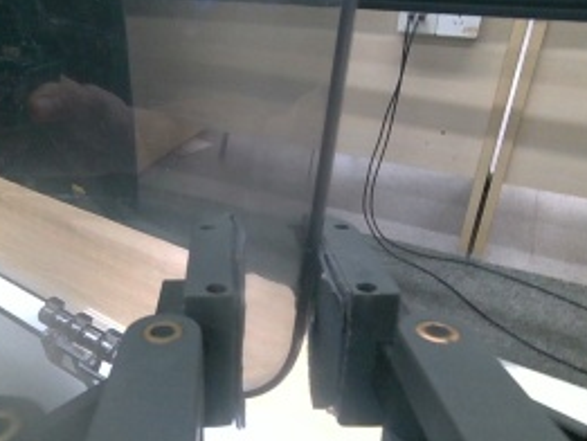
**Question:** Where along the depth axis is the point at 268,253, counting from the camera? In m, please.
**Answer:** The depth is 0.099m.

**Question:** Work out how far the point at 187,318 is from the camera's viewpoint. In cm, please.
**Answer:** 7.1cm, roughly.

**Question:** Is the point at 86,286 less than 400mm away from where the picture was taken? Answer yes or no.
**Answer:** Yes

